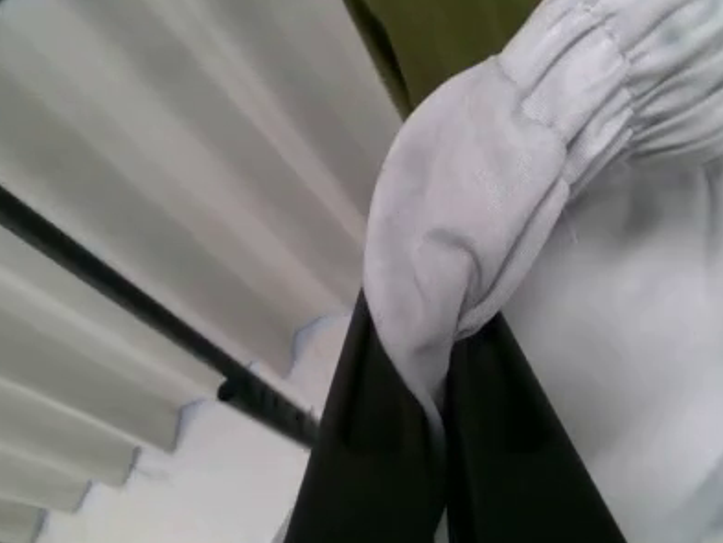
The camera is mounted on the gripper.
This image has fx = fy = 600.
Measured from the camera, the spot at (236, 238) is 1.33 m away.
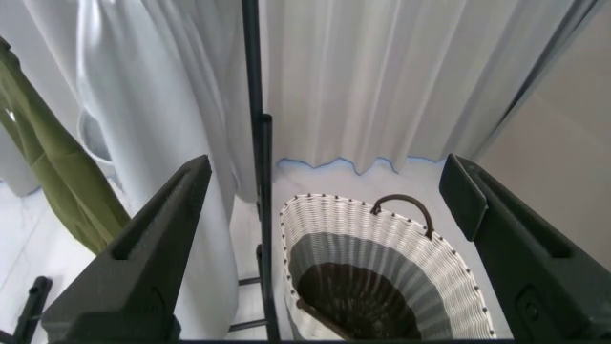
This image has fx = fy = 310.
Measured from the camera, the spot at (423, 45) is 1.07 m away.
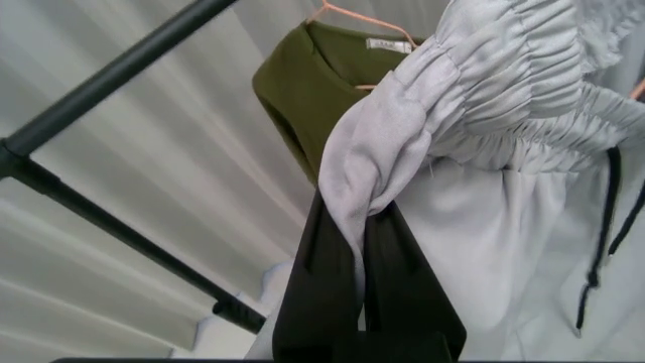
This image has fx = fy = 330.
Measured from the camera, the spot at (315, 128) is 0.58 m away.
